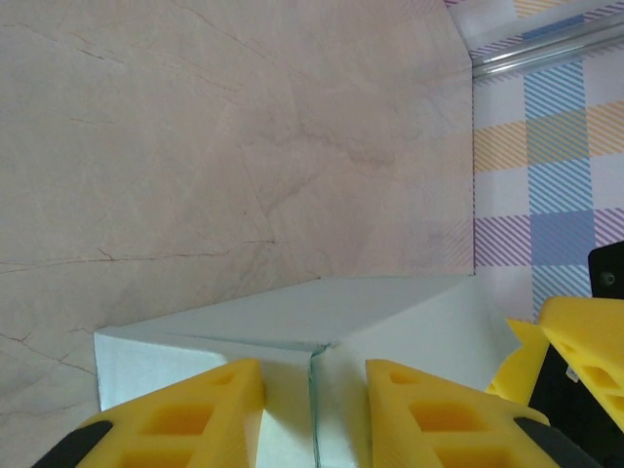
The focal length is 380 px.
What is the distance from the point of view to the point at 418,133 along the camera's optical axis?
0.419 meters

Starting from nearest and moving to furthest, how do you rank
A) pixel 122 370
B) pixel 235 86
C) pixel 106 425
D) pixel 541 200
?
pixel 106 425 → pixel 122 370 → pixel 235 86 → pixel 541 200

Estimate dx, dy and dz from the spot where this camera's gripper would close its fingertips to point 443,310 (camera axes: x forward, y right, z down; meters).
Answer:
(0.050, 0.050, -0.007)

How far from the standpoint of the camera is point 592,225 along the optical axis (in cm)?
58.7

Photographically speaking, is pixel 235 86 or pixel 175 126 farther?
pixel 235 86

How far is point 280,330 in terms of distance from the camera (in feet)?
0.361

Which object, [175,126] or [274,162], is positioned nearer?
[175,126]

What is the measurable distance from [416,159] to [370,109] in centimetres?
10.8

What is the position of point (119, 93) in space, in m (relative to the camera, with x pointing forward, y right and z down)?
(0.153, -0.076, -0.057)

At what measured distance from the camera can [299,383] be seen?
3.30 inches

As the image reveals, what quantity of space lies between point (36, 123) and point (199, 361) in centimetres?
10.0

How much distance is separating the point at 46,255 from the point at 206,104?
100 mm

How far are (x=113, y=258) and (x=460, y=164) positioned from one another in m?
0.511

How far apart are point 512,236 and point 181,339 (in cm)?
66.4

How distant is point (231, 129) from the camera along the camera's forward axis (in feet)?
0.659

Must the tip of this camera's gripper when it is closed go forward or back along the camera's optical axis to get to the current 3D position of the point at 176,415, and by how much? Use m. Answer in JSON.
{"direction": "back", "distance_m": 0.022}

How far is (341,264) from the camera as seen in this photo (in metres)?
0.281

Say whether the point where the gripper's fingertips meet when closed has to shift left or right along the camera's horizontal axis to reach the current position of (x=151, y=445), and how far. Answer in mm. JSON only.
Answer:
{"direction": "left", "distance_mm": 24}

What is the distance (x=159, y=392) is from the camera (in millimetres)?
73

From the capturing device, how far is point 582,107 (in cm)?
63.0

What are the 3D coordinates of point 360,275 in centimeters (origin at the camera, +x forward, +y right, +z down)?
(30.1, 4.2, 3.1)

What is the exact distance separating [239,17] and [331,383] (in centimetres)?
20.2

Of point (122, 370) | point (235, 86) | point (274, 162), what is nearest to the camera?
point (122, 370)

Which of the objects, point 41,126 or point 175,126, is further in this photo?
point 175,126

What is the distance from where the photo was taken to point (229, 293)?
0.195 meters

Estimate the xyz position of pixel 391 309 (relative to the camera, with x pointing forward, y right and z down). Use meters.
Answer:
(0.125, 0.028, 0.024)

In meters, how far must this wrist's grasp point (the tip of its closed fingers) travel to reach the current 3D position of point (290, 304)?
0.064
